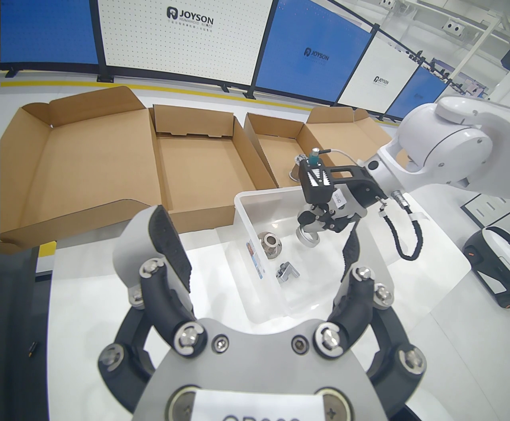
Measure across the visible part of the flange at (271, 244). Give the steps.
Real span ≈ 5.2 cm
Edge pixels: (266, 232), (277, 256)
Span in the image = √((277 - 266)² + (256 - 232)²) = 26 px
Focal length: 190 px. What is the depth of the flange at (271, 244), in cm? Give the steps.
Distance from the camera = focal length × real span / span in the image = 190 × 5.2 / 26 = 38.0 cm
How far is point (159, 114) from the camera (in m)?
0.45
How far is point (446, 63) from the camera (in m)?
2.69
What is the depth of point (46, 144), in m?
0.37
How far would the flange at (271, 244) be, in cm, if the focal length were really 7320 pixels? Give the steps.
Distance from the camera = focal length × real span / span in the image = 7320 × 5.2 / 26 = 1464.0 cm
